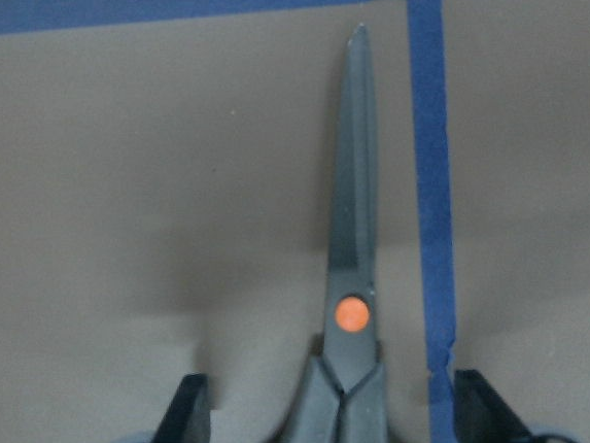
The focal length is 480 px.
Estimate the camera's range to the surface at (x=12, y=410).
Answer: 0.150 meters
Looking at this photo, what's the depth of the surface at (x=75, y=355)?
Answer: 0.148 meters
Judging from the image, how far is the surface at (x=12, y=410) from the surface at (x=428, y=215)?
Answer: 0.143 meters
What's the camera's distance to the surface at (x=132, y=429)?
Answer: 0.152 meters
